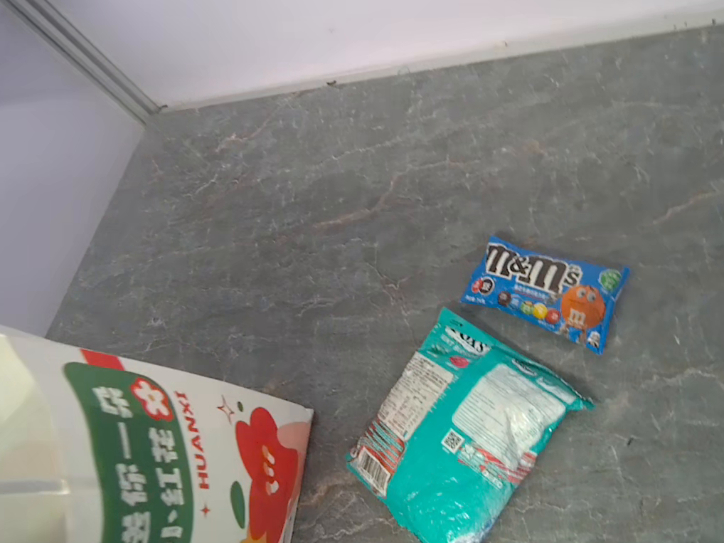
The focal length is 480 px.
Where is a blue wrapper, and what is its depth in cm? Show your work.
Pixel: (559, 293)
Edge pixels: (482, 261), (614, 311)
Size in the image = √((614 - 482)² + (311 - 261)²) = 141 px
Physical size ≈ 10.6 cm
Depth = focal length · physical size / size in the image = 480 · 10.6 / 141 = 36.1 cm
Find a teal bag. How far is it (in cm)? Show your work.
Pixel: (450, 445)
Edge pixels: (398, 522), (520, 354)
Size in the image = √((520 - 398)² + (522 - 354)²) = 208 px
Physical size ≈ 14.5 cm
Depth = focal length · physical size / size in the image = 480 · 14.5 / 208 = 33.5 cm
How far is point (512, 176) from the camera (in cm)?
44.2
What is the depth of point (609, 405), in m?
0.339
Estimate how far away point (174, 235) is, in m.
0.623
